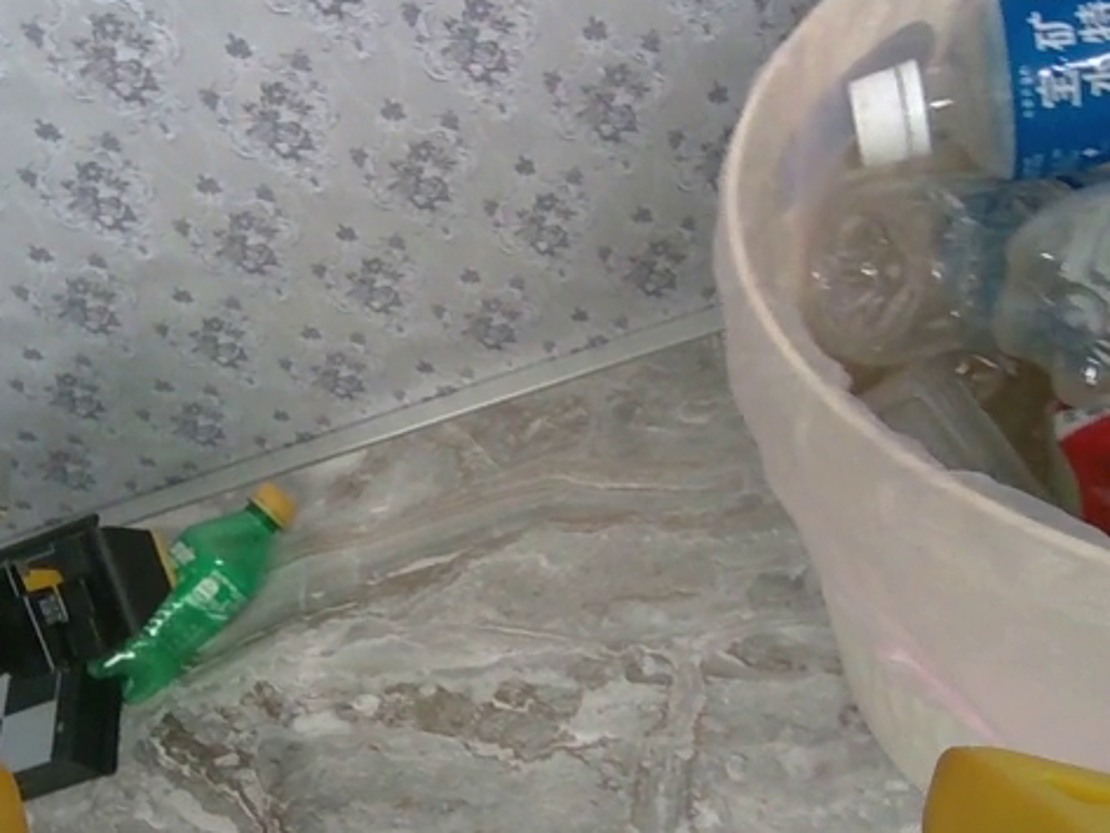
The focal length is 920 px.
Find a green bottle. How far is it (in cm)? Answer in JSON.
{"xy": [219, 557], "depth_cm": 57.4}
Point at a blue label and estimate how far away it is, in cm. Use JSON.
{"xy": [1106, 52], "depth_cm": 25.4}
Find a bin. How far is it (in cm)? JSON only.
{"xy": [996, 622], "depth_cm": 19.0}
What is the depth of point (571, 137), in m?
0.53
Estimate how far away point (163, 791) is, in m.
0.56
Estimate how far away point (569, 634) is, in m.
0.52
